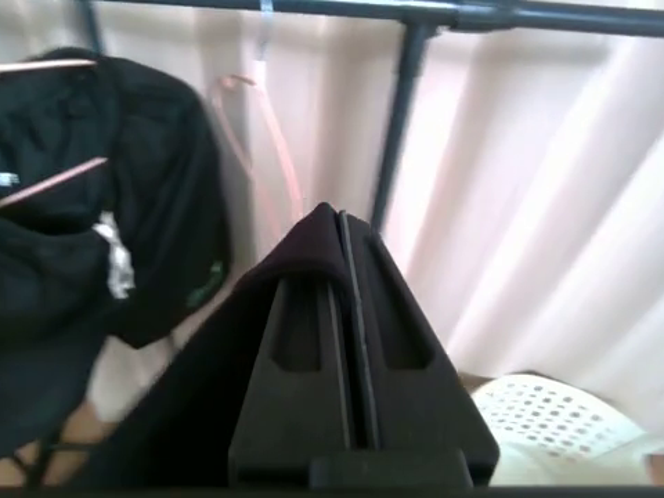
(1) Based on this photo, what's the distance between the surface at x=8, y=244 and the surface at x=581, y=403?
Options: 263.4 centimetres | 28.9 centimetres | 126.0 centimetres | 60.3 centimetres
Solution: 126.0 centimetres
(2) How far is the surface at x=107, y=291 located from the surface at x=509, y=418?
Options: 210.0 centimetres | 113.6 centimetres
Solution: 113.6 centimetres
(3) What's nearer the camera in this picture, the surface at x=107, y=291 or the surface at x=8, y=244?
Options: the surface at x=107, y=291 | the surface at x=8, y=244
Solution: the surface at x=8, y=244
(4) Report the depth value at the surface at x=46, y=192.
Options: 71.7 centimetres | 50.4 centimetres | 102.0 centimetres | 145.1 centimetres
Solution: 50.4 centimetres
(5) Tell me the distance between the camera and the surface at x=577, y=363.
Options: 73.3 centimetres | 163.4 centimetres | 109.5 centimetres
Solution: 109.5 centimetres
